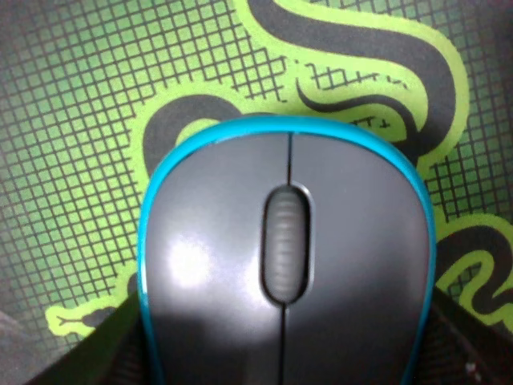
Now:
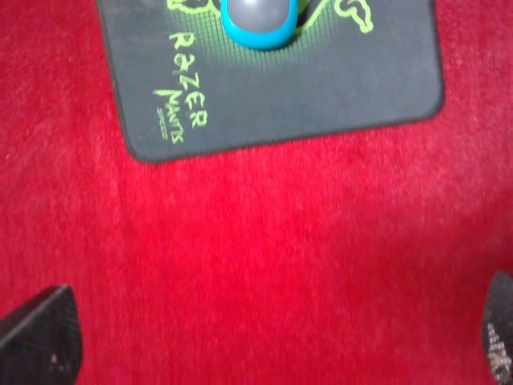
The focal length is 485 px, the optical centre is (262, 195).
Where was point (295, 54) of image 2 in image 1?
out of view
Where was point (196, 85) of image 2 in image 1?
out of view
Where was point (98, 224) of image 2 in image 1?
out of view
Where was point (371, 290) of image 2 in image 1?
out of view
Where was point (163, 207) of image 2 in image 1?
out of view
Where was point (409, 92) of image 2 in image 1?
out of view
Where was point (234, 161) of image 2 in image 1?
out of view
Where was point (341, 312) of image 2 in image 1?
out of view
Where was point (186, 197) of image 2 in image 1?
out of view
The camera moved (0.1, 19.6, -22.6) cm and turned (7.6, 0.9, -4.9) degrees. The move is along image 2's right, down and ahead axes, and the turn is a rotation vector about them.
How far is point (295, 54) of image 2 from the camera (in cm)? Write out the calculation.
Match in image 1: out of view, so can't triangulate
Depth by eye ≈ 36.7 cm
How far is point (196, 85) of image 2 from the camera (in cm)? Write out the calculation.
Match in image 1: out of view, so can't triangulate
Depth by eye ≈ 37.3 cm
